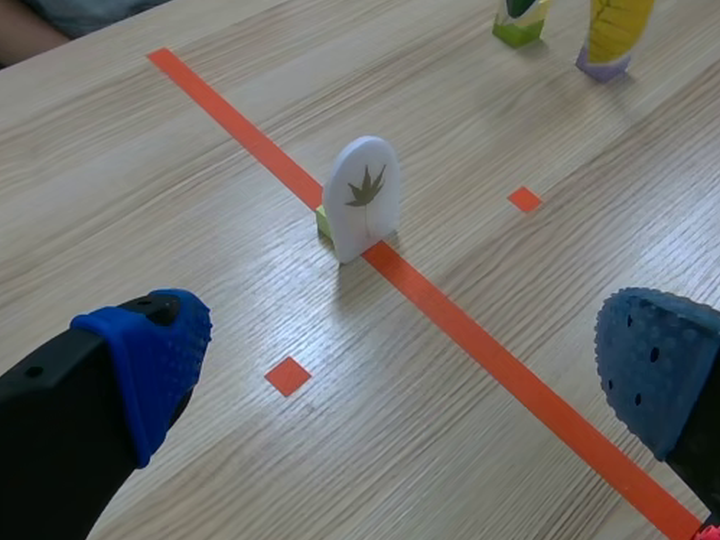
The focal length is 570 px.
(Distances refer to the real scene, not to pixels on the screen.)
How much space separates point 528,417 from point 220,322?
0.634 feet

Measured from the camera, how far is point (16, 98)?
46.3 centimetres

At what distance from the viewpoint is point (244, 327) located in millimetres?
351

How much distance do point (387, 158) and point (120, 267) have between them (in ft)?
0.621

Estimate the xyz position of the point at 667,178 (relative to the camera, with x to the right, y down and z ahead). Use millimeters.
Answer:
(233, -69, 430)

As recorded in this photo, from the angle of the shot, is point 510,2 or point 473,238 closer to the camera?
point 473,238

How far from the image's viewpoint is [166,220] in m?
0.396

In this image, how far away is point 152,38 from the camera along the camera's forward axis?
0.510m

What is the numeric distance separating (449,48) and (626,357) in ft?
1.516

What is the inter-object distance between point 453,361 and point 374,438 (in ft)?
0.223

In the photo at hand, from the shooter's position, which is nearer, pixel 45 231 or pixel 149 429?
pixel 149 429

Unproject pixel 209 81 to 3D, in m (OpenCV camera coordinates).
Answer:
(-0.126, -0.158, 0.480)

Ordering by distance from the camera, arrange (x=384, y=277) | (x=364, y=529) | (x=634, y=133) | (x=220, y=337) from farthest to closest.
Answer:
(x=634, y=133) > (x=384, y=277) > (x=220, y=337) > (x=364, y=529)

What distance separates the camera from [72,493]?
0.081 metres

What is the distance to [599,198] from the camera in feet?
1.369

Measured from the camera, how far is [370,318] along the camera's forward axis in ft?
1.170

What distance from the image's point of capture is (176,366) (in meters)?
0.103

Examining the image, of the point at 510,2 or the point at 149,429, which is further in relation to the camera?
the point at 510,2

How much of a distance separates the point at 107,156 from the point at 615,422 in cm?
39.4

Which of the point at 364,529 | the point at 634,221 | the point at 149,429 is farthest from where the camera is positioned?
the point at 634,221

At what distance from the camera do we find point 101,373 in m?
0.086

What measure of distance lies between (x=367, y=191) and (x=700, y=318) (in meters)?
0.266

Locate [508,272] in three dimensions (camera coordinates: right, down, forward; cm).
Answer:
(9.9, 0.2, 37.9)
